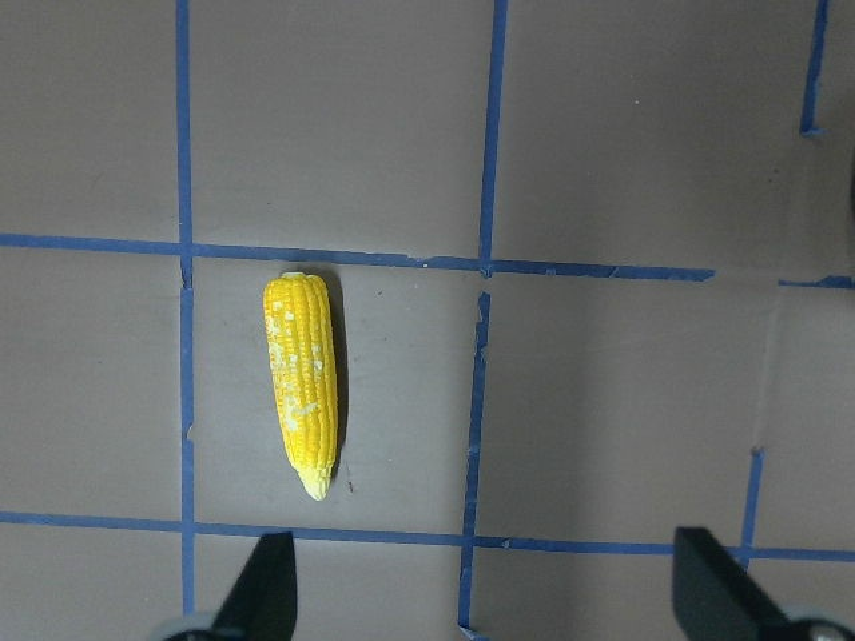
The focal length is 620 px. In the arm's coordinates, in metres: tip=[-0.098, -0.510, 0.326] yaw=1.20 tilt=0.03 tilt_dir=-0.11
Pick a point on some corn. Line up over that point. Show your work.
Corn: pixel (298, 323)
Spot straight below the gripper: (446, 333)
Gap right in the picture ≈ -0.109 m
Gap up in the picture ≈ 0.018 m
Picture right, in the arm's axes = (cos(yaw), sin(yaw)) = (cos(1.20), sin(1.20)) = (0.362, 0.932)
Picture up, in the arm's axes = (-sin(yaw), cos(yaw)) = (-0.932, 0.362)
Move = gap right × picture right + gap up × picture up = -0.109 × (0.362, 0.932) + 0.018 × (-0.932, 0.362) = (-0.056, -0.095) m
Target = tip + move = (-0.098, -0.510) + (-0.056, -0.095) = (-0.154, -0.605) m
Length of the move = √((-0.056)² + (-0.095)²) = 0.110 m
Lined up before the move (within 0.02 m)? 0.110 ≥ 0.02, so no
